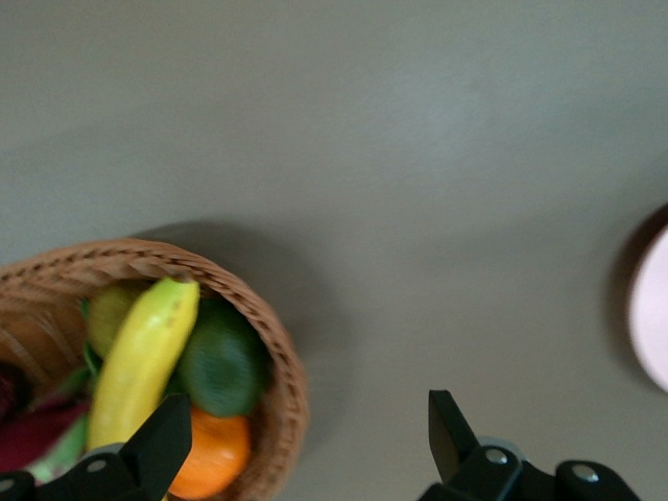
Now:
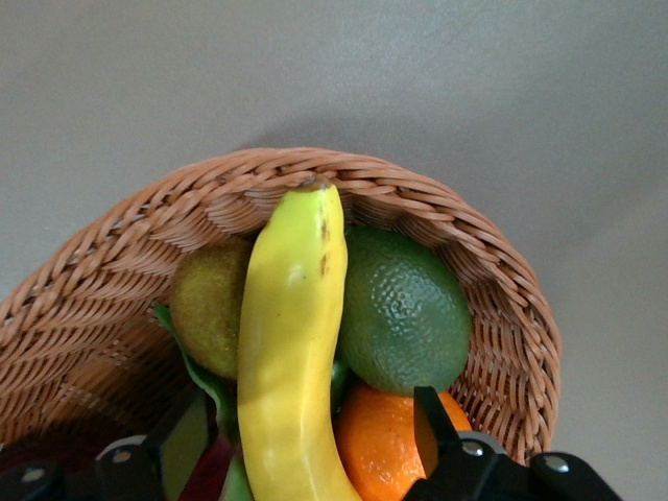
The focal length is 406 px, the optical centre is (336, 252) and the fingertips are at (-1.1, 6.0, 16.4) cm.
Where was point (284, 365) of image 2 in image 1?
[130, 367]
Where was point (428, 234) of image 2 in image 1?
[249, 322]
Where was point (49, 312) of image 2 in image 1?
[14, 288]
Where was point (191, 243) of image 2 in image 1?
[118, 275]
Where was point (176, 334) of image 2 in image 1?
[86, 326]
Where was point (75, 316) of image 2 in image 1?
[30, 293]
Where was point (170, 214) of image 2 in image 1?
[107, 261]
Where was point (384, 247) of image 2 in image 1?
[221, 321]
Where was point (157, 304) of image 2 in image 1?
[85, 300]
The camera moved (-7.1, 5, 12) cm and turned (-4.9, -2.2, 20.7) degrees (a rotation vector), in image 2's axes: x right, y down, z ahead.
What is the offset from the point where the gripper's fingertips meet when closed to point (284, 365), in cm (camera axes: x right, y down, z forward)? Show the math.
Same point in image 1: (130, 367)
Lens distortion: small
Corrected for the turn = (130, 367) rotated by (4.9, 2.2, -20.7) degrees = (199, 389)
Shift in x = 199 - 284 = -85 px
Pixels from centre = 199 - 336 = -137 px
Depth = (focal length * move right - pixels from centre * move ahead) / shift = (406 * (-7.1) - (-137) * 12) / (-85) = (-2882.6 - (-1644)) / (-85) = -1238.6 / (-85) = 14.6 cm
Right of the camera = (x - centre x) * depth / focal length = (284 - 336) * 14.6 / 406 = -1.9 cm
Down from the camera = (y - centre y) * depth / focal length = (365 - 252) * 14.6 / 406 = 4.1 cm
Offset = (right, down, depth) - fingertips = (-1.9, 4.1, 14.6) - (-1.1, 6.0, 16.4) = (-0.8, -1.9, -1.8) cm
Is that point where the fingertips would close? no
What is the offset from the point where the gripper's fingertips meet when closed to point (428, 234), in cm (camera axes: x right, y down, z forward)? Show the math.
Same point in image 1: (249, 322)
Lens distortion: small
Corrected for the turn = (249, 322) rotated by (4.9, 2.2, -20.7) degrees = (289, 310)
Shift in x = 289 - 428 = -139 px
Pixels from centre = 289 - 336 = -47 px
Depth = (focal length * move right - pixels from centre * move ahead) / shift = (406 * (-7.1) - (-47) * 12) / (-139) = (-2882.6 - (-564)) / (-139) = -2318.6 / (-139) = 16.7 cm
Right of the camera = (x - centre x) * depth / focal length = (428 - 336) * 16.7 / 406 = 3.8 cm
Down from the camera = (y - centre y) * depth / focal length = (234 - 252) * 16.7 / 406 = -0.7 cm
Offset = (right, down, depth) - fingertips = (3.8, -0.7, 16.7) - (-1.1, 6.0, 16.4) = (4.9, -6.7, 0.3) cm
Is that point where the fingertips would close? no
